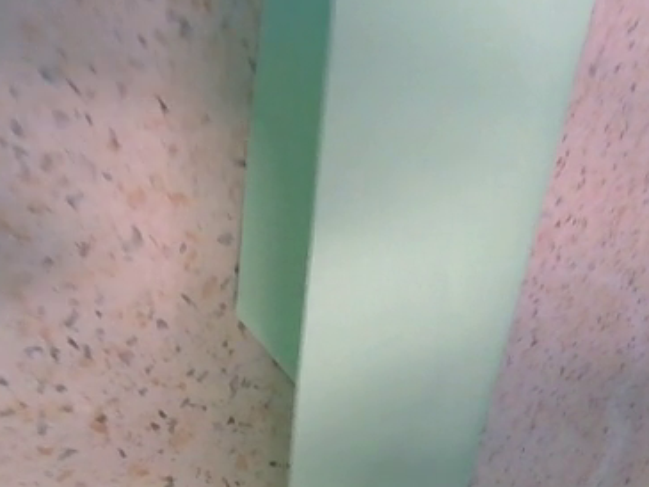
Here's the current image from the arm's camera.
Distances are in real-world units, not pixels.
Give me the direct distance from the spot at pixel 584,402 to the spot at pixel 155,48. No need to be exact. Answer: Straight line: 22 centimetres.
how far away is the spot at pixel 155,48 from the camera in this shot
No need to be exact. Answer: About 14 centimetres.
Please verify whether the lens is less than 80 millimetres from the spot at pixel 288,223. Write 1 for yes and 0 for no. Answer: 0
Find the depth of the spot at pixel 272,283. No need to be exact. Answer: Close to 16 centimetres.
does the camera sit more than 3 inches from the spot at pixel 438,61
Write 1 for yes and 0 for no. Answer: 1
